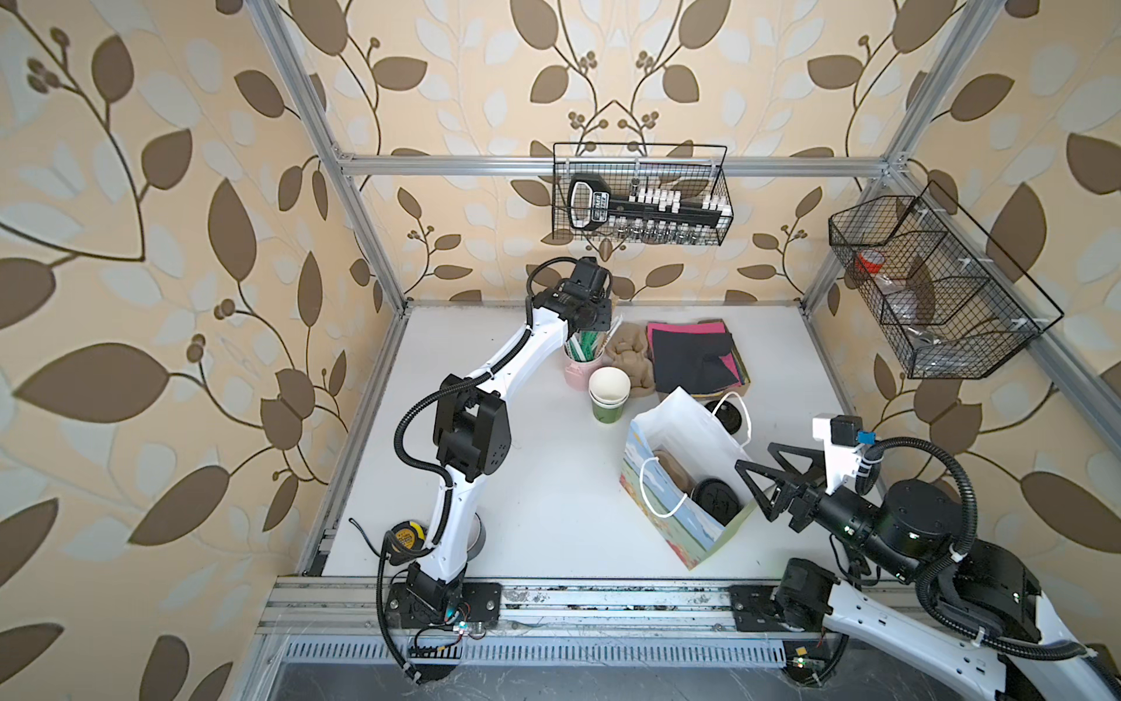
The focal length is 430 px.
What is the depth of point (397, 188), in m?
0.993
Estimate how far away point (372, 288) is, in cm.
114.5
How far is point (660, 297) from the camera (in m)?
1.248
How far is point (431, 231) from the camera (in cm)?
108.6
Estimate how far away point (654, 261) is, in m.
1.155
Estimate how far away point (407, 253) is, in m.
1.135
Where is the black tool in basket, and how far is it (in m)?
(590, 204), 0.855 m
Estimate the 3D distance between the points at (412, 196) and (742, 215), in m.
0.792
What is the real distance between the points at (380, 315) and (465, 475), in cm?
76.0
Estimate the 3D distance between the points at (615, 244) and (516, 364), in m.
0.619
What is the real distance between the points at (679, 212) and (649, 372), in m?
0.368
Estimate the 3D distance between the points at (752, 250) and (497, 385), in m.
0.842
